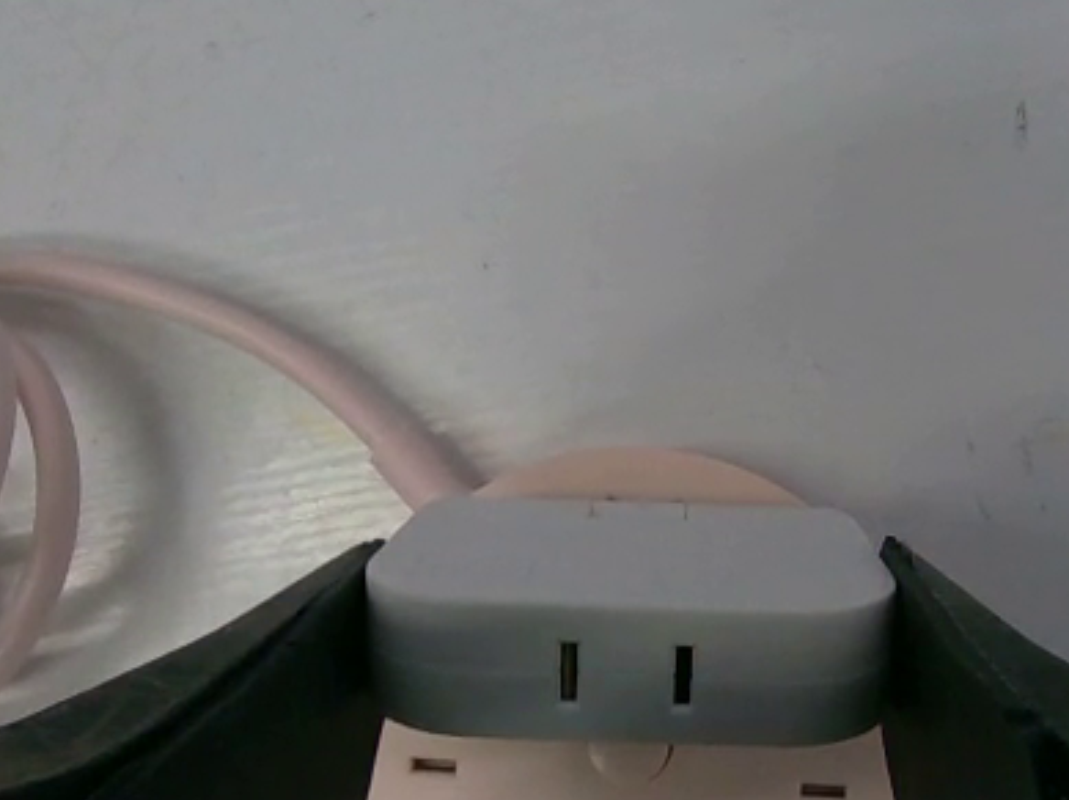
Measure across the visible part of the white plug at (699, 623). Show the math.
Real size ~ 6.1 cm
Edge pixels: (371, 614), (887, 629)
Apparent size = sqrt((887 - 371)**2 + (629 - 614)**2) = 516 px
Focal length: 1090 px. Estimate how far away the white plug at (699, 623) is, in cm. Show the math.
Distance from the camera = focal length * real size / apparent size = 1090 * 6.1 / 516 = 12.9 cm
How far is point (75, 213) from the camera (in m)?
0.215
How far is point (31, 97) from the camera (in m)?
0.217
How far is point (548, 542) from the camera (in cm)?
14.6
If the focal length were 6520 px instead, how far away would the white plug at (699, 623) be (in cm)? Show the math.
Distance from the camera = focal length * real size / apparent size = 6520 * 6.1 / 516 = 77.1 cm
